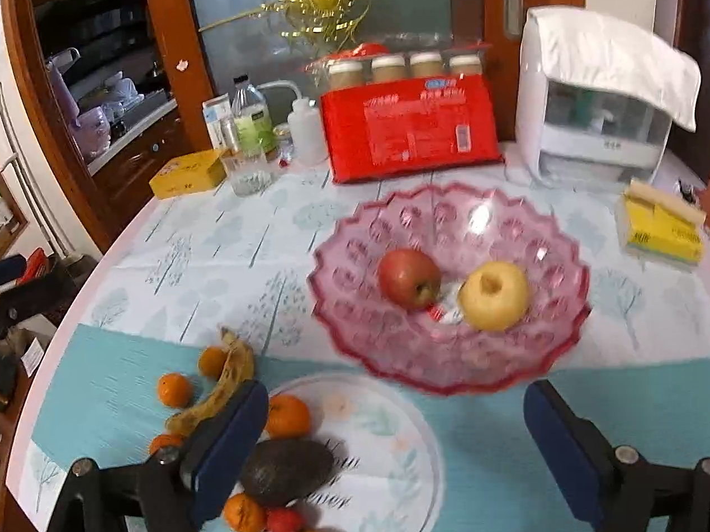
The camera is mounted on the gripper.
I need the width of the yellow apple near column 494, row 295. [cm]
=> 7.1
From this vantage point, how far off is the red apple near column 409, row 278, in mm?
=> 332
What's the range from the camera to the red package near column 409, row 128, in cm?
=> 49.8
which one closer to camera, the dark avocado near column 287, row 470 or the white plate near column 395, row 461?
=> dark avocado
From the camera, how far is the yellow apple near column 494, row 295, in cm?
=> 30.7
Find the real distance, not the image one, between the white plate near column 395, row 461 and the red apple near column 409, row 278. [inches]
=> 6.8
